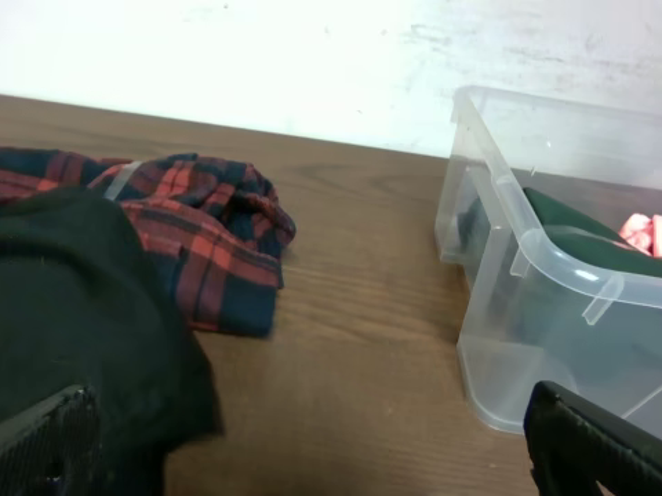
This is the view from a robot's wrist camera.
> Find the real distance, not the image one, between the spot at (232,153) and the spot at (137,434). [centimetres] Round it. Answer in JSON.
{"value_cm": 39}
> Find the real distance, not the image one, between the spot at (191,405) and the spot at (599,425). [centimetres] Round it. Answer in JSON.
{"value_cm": 20}
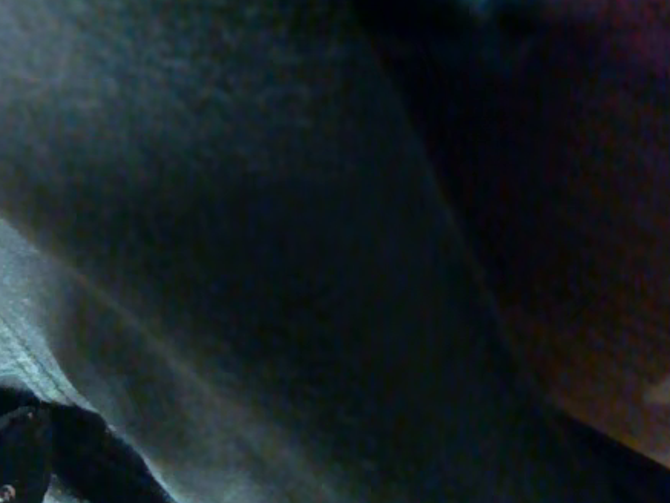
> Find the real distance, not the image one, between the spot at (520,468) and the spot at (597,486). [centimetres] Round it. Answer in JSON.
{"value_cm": 1}
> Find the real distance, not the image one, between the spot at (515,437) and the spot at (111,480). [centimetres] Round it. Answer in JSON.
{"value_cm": 10}
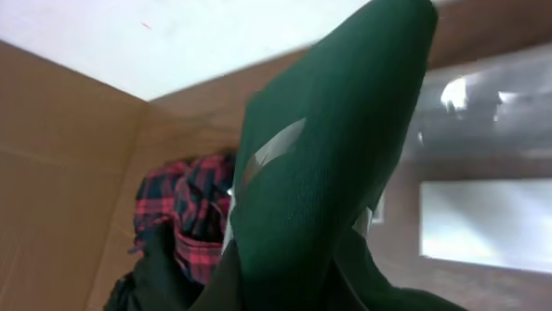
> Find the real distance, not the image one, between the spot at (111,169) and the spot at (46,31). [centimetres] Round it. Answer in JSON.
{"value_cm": 35}
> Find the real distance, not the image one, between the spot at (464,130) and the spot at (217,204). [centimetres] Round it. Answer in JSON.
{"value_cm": 31}
